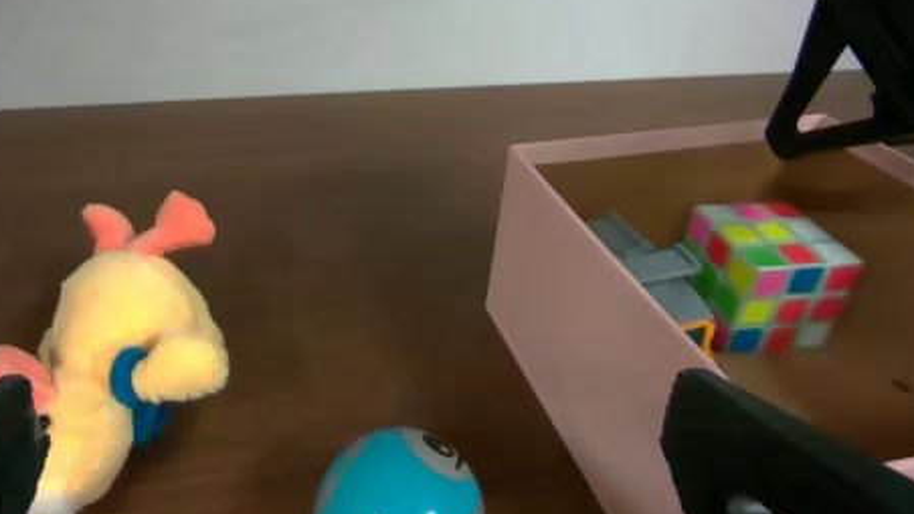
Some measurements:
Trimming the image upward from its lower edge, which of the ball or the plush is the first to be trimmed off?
The ball
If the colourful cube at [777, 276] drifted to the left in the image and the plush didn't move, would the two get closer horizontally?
Yes
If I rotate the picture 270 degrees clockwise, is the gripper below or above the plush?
Above
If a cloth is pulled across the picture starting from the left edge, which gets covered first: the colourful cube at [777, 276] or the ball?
The ball
